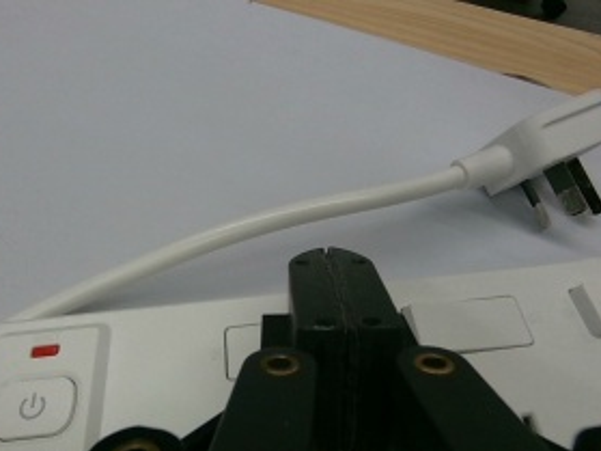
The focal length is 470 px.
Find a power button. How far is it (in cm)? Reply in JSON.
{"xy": [33, 404], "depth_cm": 10.5}
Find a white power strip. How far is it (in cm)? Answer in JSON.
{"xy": [599, 339], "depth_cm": 11.2}
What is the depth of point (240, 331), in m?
0.116
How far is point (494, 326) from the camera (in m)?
0.114
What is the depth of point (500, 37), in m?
0.266
